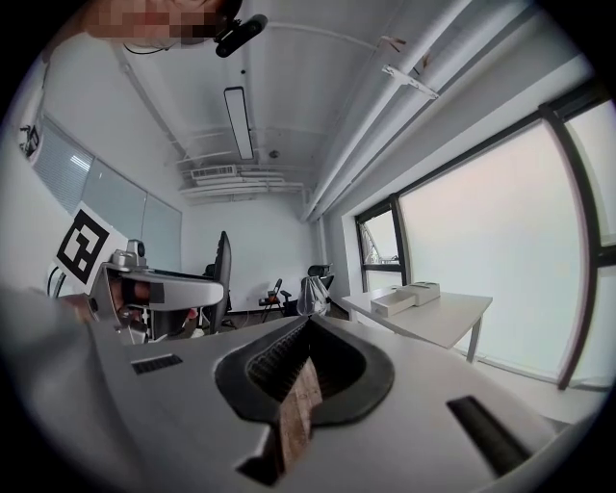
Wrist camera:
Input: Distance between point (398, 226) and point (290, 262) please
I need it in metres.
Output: 2.275 metres
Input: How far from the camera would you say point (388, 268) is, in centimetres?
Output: 174.2 centimetres
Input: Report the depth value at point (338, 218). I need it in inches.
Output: 99.1 inches
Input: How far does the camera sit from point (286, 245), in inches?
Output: 125.5 inches
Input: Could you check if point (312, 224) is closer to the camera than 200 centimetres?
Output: no
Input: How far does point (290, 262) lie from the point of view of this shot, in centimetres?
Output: 315.6 centimetres
